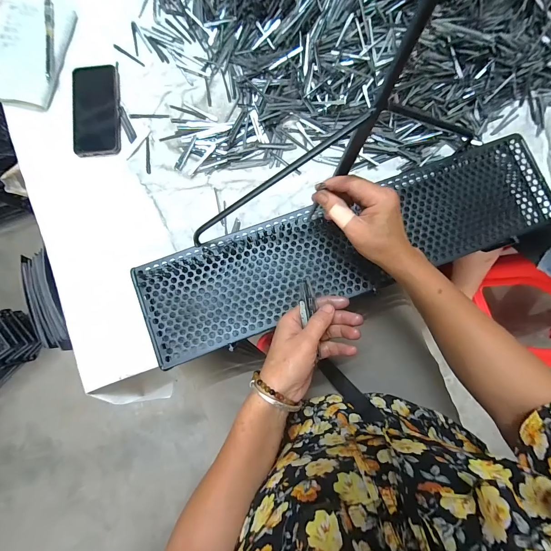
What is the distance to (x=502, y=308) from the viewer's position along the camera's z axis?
104.8cm

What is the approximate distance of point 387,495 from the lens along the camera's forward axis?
20.8 centimetres

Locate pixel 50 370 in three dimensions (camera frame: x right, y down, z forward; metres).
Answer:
(-0.767, 0.324, 0.926)

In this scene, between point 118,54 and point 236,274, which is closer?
point 236,274

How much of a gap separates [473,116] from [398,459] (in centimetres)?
55.2

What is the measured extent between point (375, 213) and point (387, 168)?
23.9 centimetres

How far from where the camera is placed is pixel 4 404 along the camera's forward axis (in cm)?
92.2

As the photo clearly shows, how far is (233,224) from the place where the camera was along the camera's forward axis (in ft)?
1.492

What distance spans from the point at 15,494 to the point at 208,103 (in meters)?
1.325

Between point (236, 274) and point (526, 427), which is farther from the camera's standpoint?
point (236, 274)

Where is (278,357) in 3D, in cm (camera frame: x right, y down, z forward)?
(0.3, 8.5, 28.1)

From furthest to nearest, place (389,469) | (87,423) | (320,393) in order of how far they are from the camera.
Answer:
(87,423), (320,393), (389,469)

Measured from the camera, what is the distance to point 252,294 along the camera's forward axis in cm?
37.2

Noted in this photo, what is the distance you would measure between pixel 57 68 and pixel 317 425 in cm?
73.9

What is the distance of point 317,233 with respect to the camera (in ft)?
1.246

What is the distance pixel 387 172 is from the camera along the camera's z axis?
47.4 centimetres

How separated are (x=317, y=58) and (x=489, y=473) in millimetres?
607

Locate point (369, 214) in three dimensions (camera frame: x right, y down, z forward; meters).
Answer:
(0.101, -0.065, 0.293)

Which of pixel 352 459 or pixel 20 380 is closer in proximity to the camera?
pixel 352 459

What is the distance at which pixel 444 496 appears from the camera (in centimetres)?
20.9

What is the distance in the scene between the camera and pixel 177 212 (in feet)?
1.483

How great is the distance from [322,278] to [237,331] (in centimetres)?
13.6

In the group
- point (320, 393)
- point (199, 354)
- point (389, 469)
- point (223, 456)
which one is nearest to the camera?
point (389, 469)
